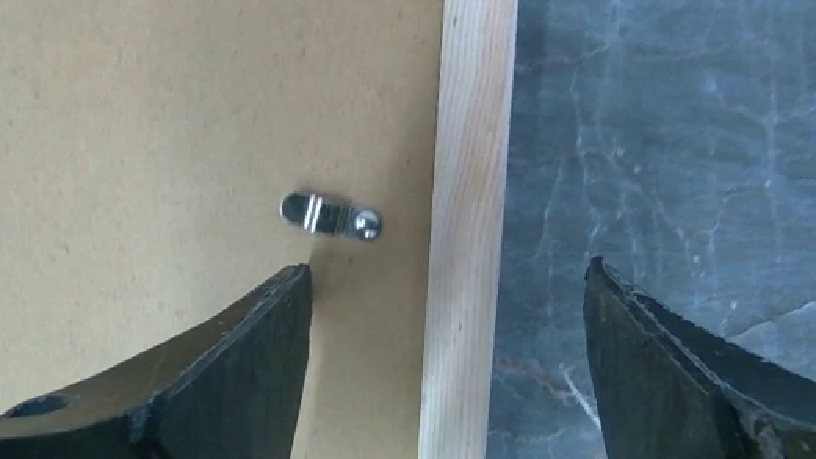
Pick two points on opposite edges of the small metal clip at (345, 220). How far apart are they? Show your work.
Actual span ≈ 2.4 cm
Endpoints: (282, 206), (380, 228)
Apparent span = √((380 − 282)² + (228 − 206)²) = 100 px
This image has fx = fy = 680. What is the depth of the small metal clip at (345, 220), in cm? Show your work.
Depth = focal length × actual span ÷ apparent span = 680 × 2.4 ÷ 100 = 16.3 cm
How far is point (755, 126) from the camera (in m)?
0.161
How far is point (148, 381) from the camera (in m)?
0.083
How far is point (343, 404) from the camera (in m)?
0.169
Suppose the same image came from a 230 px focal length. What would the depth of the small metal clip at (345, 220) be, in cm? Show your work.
Depth = focal length × actual span ÷ apparent span = 230 × 2.4 ÷ 100 = 5.5 cm
